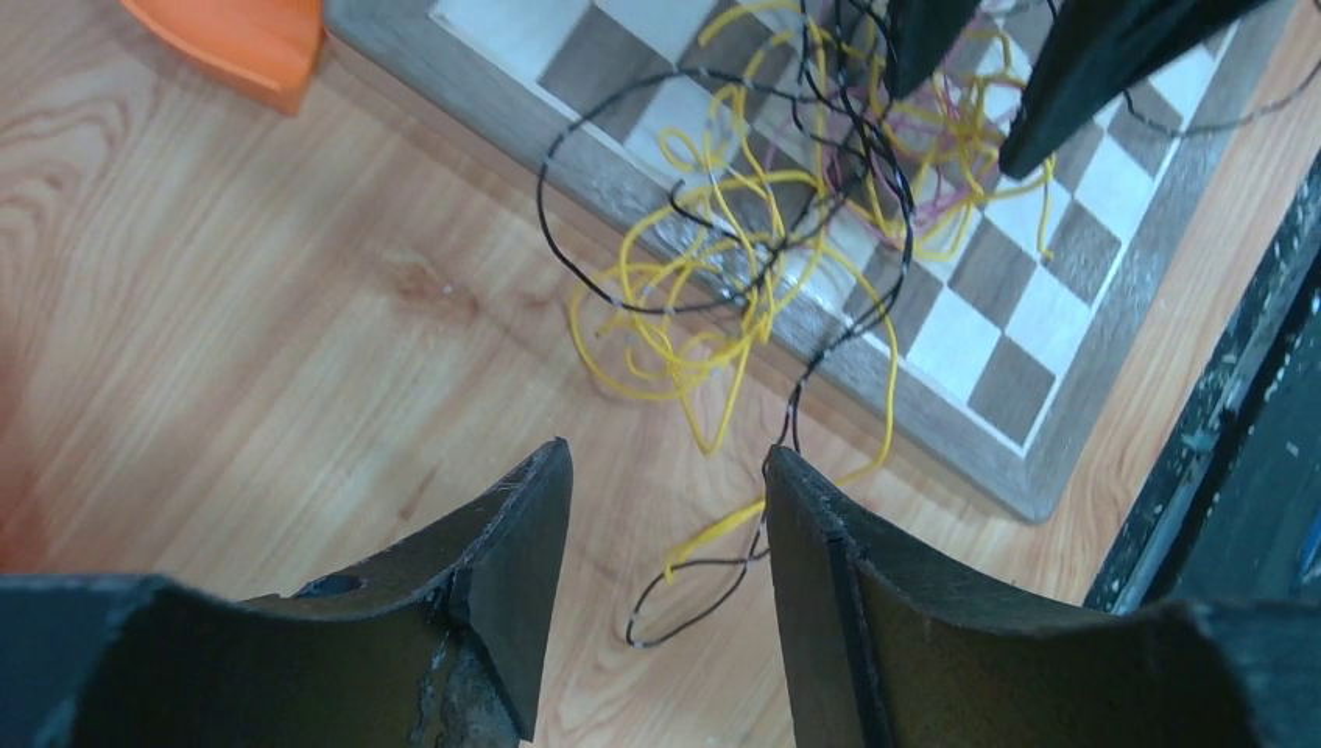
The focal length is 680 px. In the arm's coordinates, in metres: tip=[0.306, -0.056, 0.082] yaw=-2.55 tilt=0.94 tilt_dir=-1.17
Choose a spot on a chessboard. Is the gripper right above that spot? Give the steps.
Chessboard: pixel (1016, 318)
Going straight down, the gripper lands at: (607, 437)
Offset right in the picture ≈ 0.145 m
Offset up in the picture ≈ 0.044 m
Picture right, in the arm's axes = (cos(yaw), sin(yaw)) = (cos(-2.55), sin(-2.55)) = (-0.830, -0.558)
Picture up, in the arm's axes = (-sin(yaw), cos(yaw)) = (0.558, -0.830)
Move = offset right × picture right + offset up × picture up = 0.145 × (-0.830, -0.558) + 0.044 × (0.558, -0.830) = (-0.096, -0.117) m
New position = tip + move = (0.306, -0.056) + (-0.096, -0.117) = (0.210, -0.173) m
Length of the move = √((-0.096)² + (-0.117)²) = 0.151 m
Lined up (within 0.02 m)? 0.151 ≥ 0.02, so no
